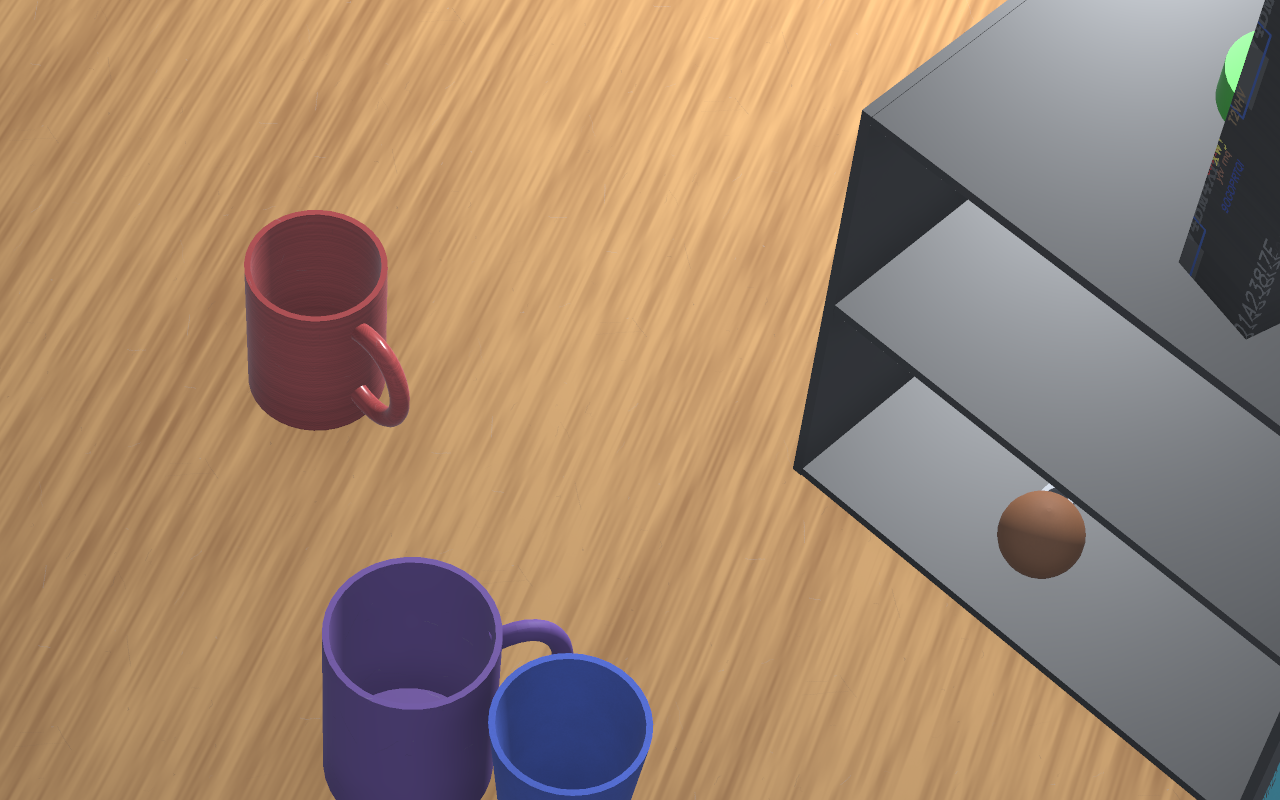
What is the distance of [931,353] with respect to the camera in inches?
59.07

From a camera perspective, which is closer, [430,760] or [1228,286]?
[1228,286]

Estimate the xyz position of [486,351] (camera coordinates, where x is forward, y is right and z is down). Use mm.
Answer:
(1655, -78, -25)

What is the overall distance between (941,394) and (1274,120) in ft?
0.886

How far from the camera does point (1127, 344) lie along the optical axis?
1.512 metres

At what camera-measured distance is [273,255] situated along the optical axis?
1596mm

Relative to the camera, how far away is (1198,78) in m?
1.435

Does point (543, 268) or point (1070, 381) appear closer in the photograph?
point (1070, 381)

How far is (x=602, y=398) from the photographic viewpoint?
1.642 meters

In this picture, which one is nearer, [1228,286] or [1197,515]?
[1228,286]

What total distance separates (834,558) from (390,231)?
0.298 m

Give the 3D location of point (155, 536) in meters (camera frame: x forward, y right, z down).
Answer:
(1.573, -0.234, 0.066)

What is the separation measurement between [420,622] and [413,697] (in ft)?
0.190

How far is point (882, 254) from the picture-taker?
1518 millimetres

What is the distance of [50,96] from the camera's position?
1.735 meters

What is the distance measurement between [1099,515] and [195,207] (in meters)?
0.523

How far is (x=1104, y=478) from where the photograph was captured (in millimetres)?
1465
